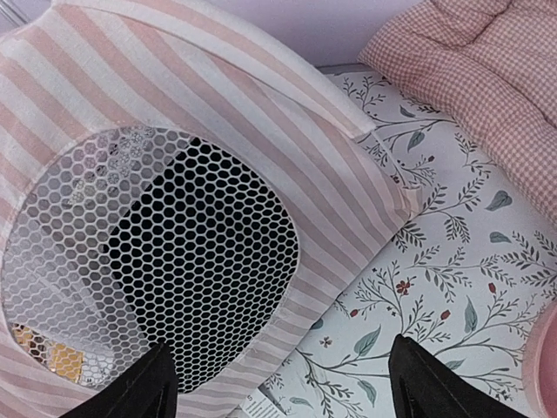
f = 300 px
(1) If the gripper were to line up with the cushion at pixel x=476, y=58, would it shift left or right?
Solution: right
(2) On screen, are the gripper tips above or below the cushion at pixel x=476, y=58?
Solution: below
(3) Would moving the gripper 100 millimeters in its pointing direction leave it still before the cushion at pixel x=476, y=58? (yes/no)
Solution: yes
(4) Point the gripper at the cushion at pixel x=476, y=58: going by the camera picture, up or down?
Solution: up
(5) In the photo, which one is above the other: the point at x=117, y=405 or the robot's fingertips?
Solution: the robot's fingertips
